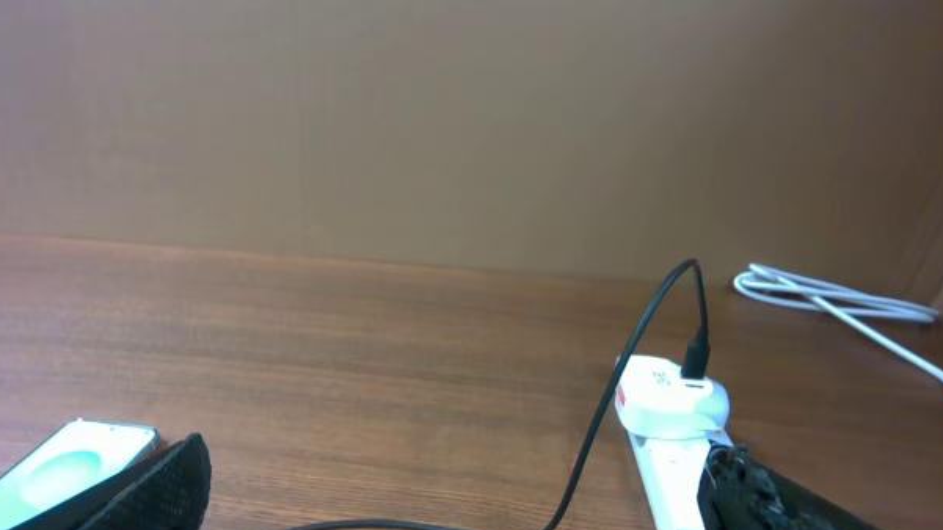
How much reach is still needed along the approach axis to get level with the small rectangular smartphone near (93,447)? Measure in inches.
Something like 7.1 in.

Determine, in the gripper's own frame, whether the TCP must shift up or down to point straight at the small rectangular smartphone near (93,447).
The gripper should go down.

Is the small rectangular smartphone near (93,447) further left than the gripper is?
Yes

